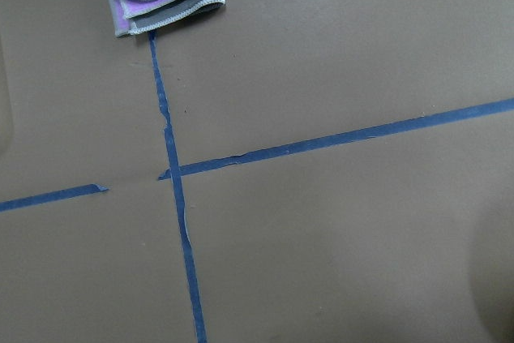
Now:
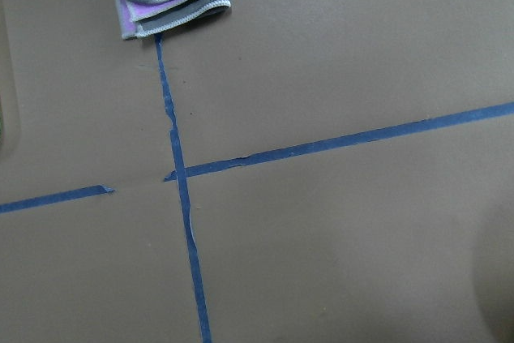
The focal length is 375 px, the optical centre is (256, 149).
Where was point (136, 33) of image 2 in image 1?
[130, 30]
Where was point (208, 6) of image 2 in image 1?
[202, 2]
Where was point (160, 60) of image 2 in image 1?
[154, 57]
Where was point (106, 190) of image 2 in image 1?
[100, 189]
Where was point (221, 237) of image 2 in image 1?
[216, 236]
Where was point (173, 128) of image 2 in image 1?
[168, 126]
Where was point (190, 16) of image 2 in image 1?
[184, 13]
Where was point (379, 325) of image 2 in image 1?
[375, 324]
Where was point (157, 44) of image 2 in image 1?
[151, 41]
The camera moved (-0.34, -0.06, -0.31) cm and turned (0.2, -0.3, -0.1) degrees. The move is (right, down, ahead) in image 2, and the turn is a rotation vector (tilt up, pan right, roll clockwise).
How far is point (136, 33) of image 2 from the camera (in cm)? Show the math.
Match in image 1: (130, 30)
Lens distortion: small
Corrected for the turn = (130, 30) rotated by (-0.2, 0.3, 0.1) degrees = (133, 31)
Parallax in x = 133 - 136 = -3 px, too small to triangulate
Depth ≈ 38.4 cm
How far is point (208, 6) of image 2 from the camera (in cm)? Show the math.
Match in image 1: (202, 2)
Lens distortion: small
Corrected for the turn = (202, 2) rotated by (-0.2, 0.3, 0.1) degrees = (204, 4)
Parallax in x = 204 - 208 = -4 px, too small to triangulate
Depth ≈ 36.6 cm
